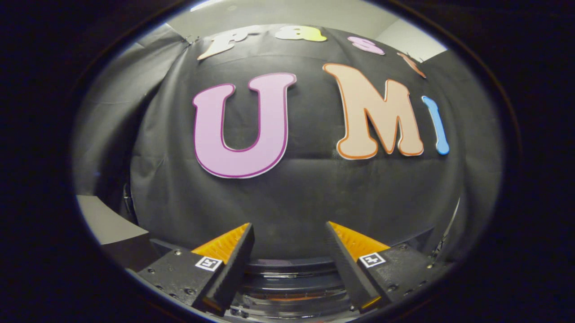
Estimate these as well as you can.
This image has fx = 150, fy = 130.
> need distance the point at (384, 193) to the point at (383, 75)
Report lengths in inches. Leave out the unit.
17.9
> how far away is the point at (351, 163) from the camera in this shot
Report lengths in inches. Leave out the unit.
12.5
> What's the camera's distance to the point at (371, 203)? Report lengths in inches. Leave out the unit.
12.5
> If I'm looking through this camera, how far away is the point at (396, 148)? Report lengths in inches. Leave out the unit.
12.4
